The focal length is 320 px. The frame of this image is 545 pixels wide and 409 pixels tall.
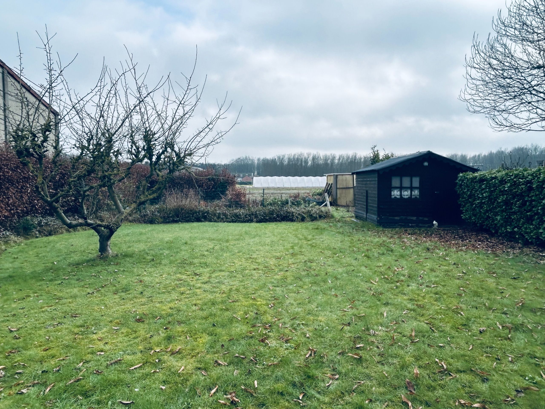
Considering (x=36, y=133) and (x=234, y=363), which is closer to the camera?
(x=234, y=363)

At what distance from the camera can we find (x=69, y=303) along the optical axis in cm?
520

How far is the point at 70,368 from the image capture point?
3.38 meters

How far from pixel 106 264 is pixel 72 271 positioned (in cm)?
67

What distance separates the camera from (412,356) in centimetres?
363

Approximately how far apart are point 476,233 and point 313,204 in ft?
26.9

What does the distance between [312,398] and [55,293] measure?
4.97 m

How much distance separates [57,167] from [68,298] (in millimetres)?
3069

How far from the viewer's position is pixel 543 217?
8.12m

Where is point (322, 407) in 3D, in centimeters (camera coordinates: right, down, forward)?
(45, 183, 289)

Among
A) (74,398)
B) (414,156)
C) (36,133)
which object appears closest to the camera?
(74,398)

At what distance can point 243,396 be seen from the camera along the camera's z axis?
3018 millimetres

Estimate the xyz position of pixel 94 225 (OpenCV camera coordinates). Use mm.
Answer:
(-4221, 498, 7617)

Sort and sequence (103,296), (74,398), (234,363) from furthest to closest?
(103,296)
(234,363)
(74,398)

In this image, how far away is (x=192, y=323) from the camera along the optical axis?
4438 millimetres

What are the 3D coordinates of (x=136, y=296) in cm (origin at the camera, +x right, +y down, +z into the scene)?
(-231, 157, 547)

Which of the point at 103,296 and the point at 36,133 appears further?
the point at 36,133

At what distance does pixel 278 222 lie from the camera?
14898 mm

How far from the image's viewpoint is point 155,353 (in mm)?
3695

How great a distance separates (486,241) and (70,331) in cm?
1054

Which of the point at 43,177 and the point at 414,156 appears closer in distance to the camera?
the point at 43,177

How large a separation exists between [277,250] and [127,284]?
4005 mm

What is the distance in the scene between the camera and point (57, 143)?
714 centimetres
